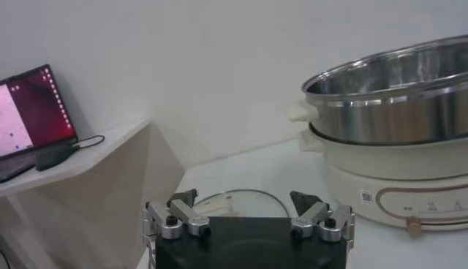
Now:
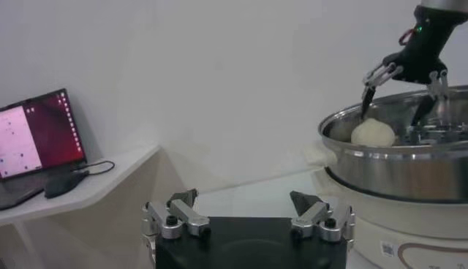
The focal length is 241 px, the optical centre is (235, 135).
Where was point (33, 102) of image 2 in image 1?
[17, 80]
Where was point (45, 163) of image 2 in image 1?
[36, 141]
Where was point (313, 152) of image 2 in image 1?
[296, 109]
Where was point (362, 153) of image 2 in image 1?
[343, 104]
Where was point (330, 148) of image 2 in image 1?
[312, 104]
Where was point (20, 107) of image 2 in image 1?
[4, 86]
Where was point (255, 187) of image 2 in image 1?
[246, 156]
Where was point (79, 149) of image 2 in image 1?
[68, 126]
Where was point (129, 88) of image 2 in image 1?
[115, 61]
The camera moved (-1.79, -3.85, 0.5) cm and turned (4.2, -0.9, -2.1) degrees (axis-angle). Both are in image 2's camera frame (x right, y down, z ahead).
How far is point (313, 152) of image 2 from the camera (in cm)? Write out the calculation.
Same point in image 1: (296, 109)
Lens distortion: small
Without the rotation = (296, 109) rotated by (-4.2, 0.9, 2.1) degrees = (300, 129)
Disparity in y = 129 - 152 = -23 px
Pixels from centre = 129 - 135 = -6 px
Depth = (focal length * move down - pixels from centre * move ahead) / disparity = (241 * (-3.85) - (-6) * 0.5) / (-23) = (-927.85 - (-3)) / (-23) = -924.85 / (-23) = 40.2 cm
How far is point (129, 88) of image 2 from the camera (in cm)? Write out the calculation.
Same point in image 1: (115, 61)
Lens distortion: small
Without the rotation = (115, 61) rotated by (-4.2, 0.9, 2.1) degrees = (124, 76)
Disparity in y = 76 - 88 = -12 px
Pixels from centre = 76 - 135 = -59 px
Depth = (focal length * move down - pixels from centre * move ahead) / disparity = (241 * (-3.85) - (-59) * 0.5) / (-12) = (-927.85 - (-29.5)) / (-12) = -898.35 / (-12) = 74.9 cm
